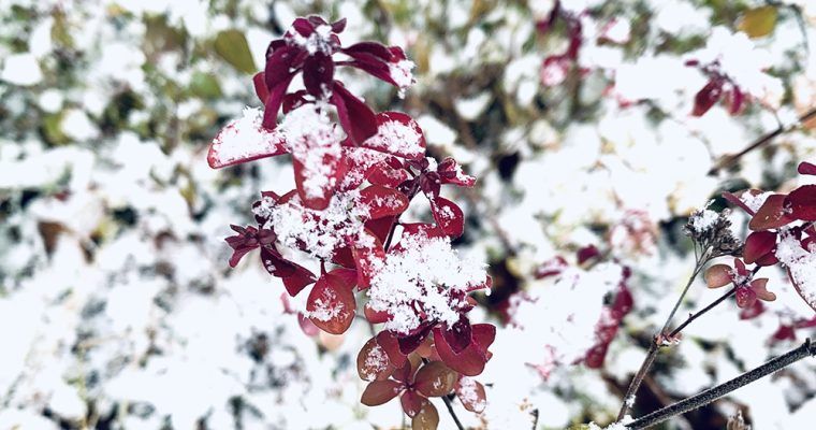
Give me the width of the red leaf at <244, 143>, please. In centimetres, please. around 1.0 centimetres
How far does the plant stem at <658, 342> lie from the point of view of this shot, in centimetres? around 20.7 centimetres
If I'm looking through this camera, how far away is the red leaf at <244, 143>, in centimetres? around 17.4 centimetres
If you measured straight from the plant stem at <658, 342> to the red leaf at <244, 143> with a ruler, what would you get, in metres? around 0.124 metres
